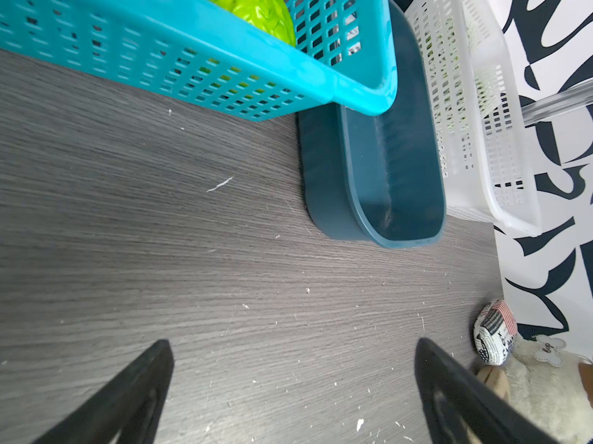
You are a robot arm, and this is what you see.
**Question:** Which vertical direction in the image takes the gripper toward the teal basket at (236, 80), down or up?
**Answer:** up

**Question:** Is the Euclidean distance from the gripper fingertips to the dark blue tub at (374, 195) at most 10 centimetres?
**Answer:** no

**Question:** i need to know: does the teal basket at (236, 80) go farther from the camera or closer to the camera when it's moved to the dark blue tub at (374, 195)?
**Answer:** farther

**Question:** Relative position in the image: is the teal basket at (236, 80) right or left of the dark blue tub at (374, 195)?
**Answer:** left

